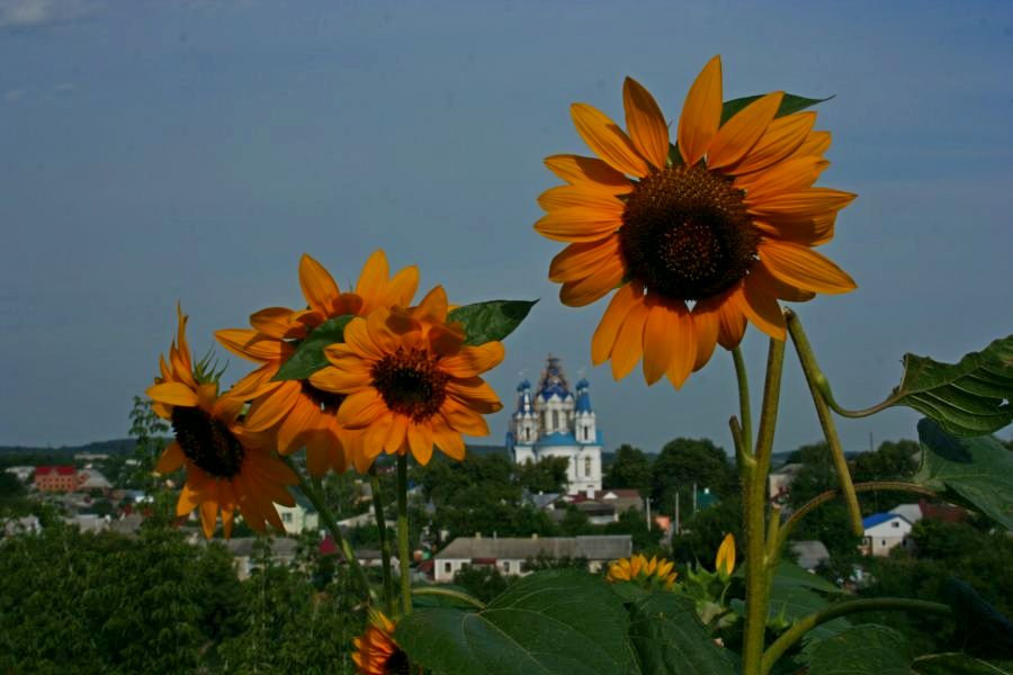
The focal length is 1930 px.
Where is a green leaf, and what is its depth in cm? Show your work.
Location: (782, 110)
Edge pixels: (722, 108), (833, 97)
Size in pixels = sqrt((833 - 722)^2 + (108 - 97)^2) = 112 px
Physical size ≈ 6.3 cm
Depth = focal length * physical size / size in pixels = 1930 * 6.3 / 112 = 108.6 cm
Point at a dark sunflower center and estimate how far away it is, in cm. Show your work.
Location: (687, 233)
Edge pixels: (627, 199), (749, 268)
Size in pixels = sqrt((749 - 627)^2 + (268 - 199)^2) = 140 px
Physical size ≈ 7.6 cm
Depth = focal length * physical size / size in pixels = 1930 * 7.6 / 140 = 104.8 cm
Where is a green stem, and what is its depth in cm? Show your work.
Location: (825, 420)
Edge pixels: (789, 309), (861, 534)
Size in pixels = sqrt((861 - 789)^2 + (534 - 309)^2) = 236 px
Physical size ≈ 13.2 cm
Depth = focal length * physical size / size in pixels = 1930 * 13.2 / 236 = 107.9 cm
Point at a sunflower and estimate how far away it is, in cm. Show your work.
Location: (690, 225)
Edge pixels: (566, 304), (827, 135)
Size in pixels = sqrt((827 - 566)^2 + (304 - 135)^2) = 311 px
Physical size ≈ 16.8 cm
Depth = focal length * physical size / size in pixels = 1930 * 16.8 / 311 = 104.3 cm
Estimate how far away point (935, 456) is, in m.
1.13
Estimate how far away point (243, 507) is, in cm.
123.2
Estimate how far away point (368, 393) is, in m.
1.11
